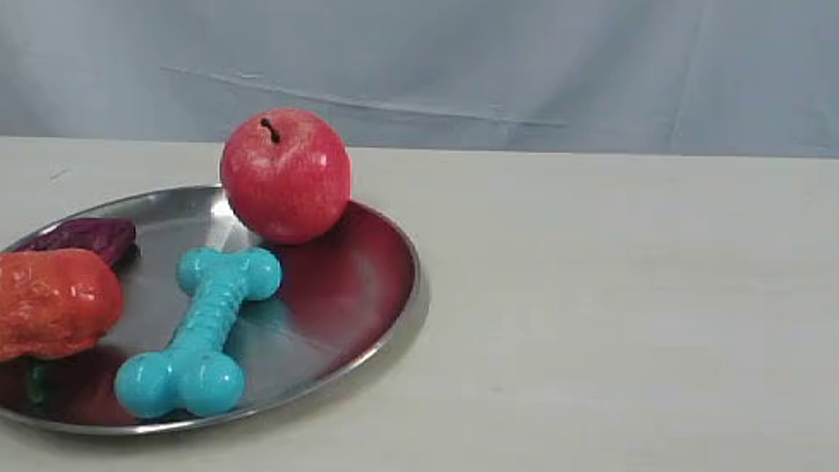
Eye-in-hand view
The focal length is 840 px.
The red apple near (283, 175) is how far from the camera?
51.3 cm.

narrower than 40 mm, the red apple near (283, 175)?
No.

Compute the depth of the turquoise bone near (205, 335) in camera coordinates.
43.4 cm.

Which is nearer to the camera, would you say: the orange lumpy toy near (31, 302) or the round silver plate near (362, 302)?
The orange lumpy toy.

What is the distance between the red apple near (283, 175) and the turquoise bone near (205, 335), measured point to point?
12.8 cm.

